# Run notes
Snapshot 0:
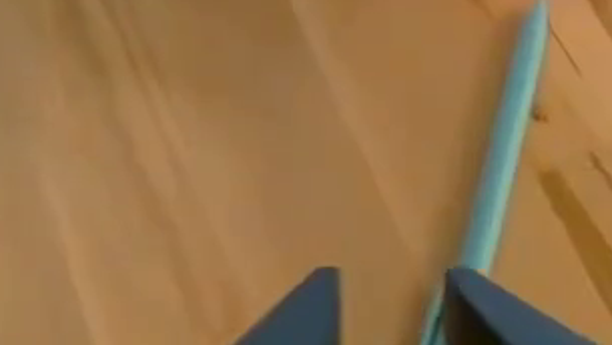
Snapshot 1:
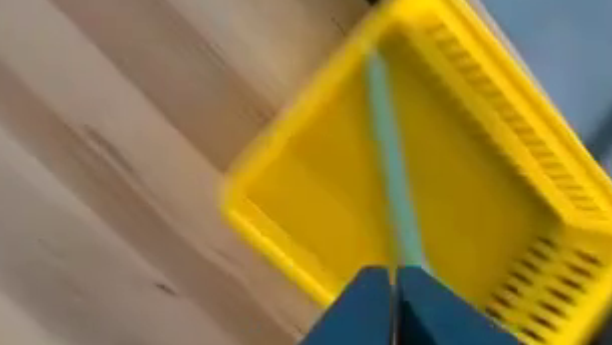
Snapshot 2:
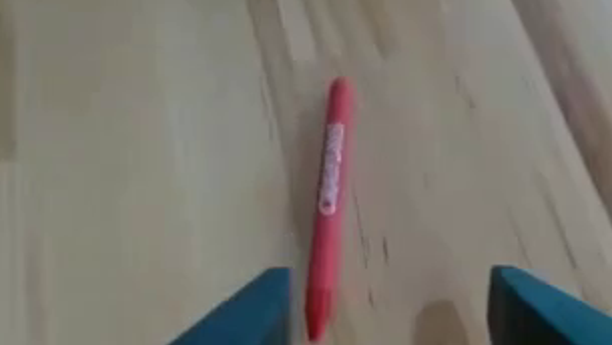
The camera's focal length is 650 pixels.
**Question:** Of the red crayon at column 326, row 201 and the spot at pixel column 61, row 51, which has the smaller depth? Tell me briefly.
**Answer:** Looks like the red crayon at column 326, row 201.

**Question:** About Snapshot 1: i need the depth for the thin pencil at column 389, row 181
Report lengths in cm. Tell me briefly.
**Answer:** 29.3 centimeters from the camera.

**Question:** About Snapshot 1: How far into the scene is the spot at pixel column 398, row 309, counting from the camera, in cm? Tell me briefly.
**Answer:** Somewhere near 9.0 centimeters.

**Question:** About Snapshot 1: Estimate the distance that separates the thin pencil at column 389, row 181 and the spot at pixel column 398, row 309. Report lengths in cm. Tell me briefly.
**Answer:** Just about 20.5 centimeters.

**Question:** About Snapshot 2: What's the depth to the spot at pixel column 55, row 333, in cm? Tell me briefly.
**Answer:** Its depth is about 18.2 centimeters.

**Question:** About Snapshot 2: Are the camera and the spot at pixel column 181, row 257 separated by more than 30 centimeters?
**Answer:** No.

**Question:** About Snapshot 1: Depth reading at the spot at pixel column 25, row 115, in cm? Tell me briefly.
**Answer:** It's roughly 24.2 centimeters from the lens.

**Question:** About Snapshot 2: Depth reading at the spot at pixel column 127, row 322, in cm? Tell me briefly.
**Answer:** It's 18.4 centimeters away.

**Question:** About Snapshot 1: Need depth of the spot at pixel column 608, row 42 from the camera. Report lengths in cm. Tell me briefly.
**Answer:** Around 126.6 centimeters.

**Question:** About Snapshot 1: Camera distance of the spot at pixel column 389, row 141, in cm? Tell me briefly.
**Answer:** The depth is 29.2 centimeters.

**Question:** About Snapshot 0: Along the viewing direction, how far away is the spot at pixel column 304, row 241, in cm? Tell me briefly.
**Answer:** It's about 18.3 centimeters away.

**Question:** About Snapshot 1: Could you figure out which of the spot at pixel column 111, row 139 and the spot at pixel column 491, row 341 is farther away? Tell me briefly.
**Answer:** The spot at pixel column 111, row 139 is the farther one.

